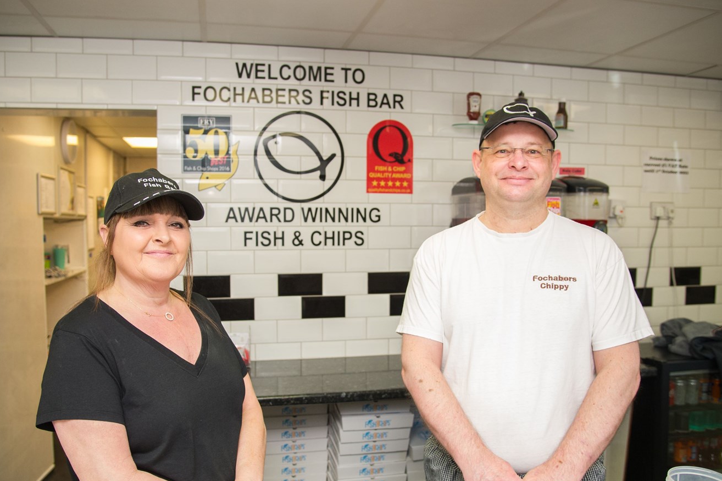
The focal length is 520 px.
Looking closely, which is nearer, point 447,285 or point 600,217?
point 447,285

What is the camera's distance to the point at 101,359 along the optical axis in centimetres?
120

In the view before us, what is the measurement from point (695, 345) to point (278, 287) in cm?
237

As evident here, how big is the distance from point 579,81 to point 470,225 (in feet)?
7.29

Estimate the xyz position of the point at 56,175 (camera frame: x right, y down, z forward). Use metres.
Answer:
(-2.53, -0.53, 4.28)

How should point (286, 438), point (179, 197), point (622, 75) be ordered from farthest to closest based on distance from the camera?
point (622, 75) > point (286, 438) > point (179, 197)

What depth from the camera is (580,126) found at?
3.40m

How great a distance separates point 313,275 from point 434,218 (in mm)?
806

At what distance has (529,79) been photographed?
10.9 ft

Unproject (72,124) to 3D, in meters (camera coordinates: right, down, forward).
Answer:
(-2.64, -1.06, 4.74)

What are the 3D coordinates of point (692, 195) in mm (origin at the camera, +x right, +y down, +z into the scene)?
(2204, -295, 3600)

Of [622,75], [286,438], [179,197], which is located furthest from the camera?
[622,75]

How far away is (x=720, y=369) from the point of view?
9.63 feet

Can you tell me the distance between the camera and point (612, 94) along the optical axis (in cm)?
346

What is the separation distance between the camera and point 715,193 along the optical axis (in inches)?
144

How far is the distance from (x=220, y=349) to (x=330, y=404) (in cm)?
153

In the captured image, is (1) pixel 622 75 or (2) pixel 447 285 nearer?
(2) pixel 447 285

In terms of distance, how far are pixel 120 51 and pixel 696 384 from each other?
3742 millimetres

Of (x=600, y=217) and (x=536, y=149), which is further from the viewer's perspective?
(x=600, y=217)

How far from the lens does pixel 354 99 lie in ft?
10.0

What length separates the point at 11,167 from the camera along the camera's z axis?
3281 millimetres

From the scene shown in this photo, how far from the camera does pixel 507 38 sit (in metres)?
2.89

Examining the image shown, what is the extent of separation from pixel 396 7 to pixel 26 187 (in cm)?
279
